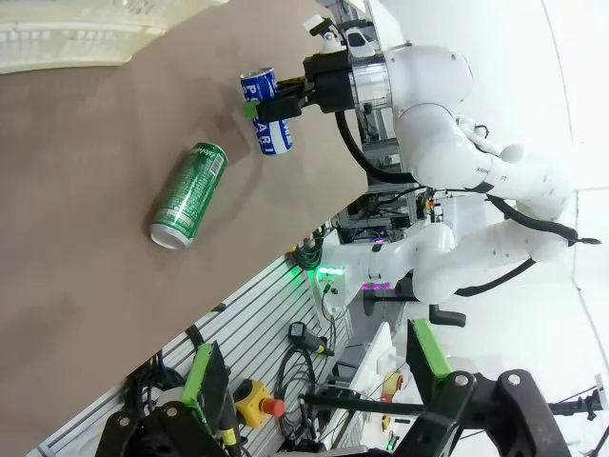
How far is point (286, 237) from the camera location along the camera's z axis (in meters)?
0.65

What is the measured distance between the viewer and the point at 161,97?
397 mm

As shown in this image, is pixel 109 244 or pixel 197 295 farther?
pixel 197 295

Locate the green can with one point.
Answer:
(189,193)

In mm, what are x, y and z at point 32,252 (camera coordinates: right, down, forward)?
(-254, 17, 251)

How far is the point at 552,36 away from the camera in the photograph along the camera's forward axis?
2.76m

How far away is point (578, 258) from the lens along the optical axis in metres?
3.42

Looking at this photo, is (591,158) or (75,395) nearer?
(75,395)

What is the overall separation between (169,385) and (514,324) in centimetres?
382.9

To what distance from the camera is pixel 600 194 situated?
3010 millimetres

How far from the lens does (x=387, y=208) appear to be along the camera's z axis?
2.88 meters

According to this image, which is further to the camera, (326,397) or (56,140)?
(326,397)

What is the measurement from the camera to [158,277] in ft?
1.28

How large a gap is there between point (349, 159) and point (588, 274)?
4.32 meters

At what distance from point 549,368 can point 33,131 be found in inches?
141.95

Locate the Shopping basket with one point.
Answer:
(87, 43)

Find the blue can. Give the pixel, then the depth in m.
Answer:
[274,137], 0.530 m

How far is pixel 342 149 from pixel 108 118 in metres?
0.67

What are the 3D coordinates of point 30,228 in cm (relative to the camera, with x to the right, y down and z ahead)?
(-25.6, -0.6, 25.0)

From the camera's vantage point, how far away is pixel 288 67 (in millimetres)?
683
